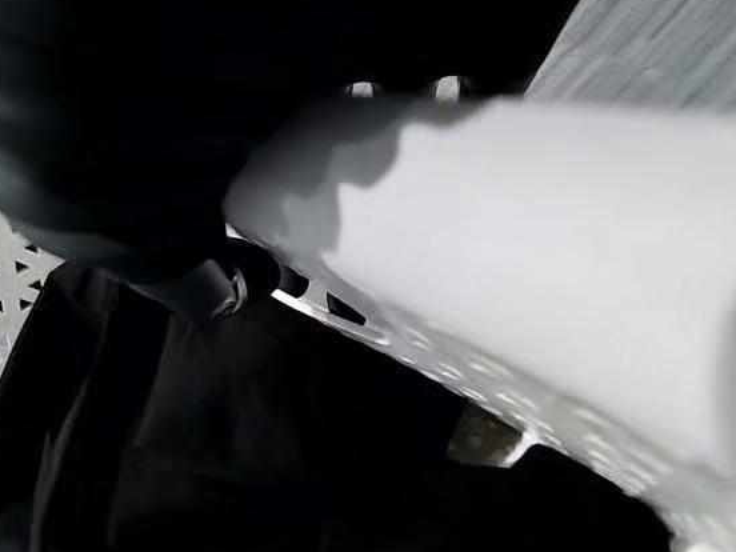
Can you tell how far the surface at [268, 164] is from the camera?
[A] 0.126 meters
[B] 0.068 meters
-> [B] 0.068 meters
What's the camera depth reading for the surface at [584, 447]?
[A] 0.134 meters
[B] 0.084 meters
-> [B] 0.084 meters
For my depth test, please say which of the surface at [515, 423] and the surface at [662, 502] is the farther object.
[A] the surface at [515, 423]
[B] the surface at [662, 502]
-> [A] the surface at [515, 423]
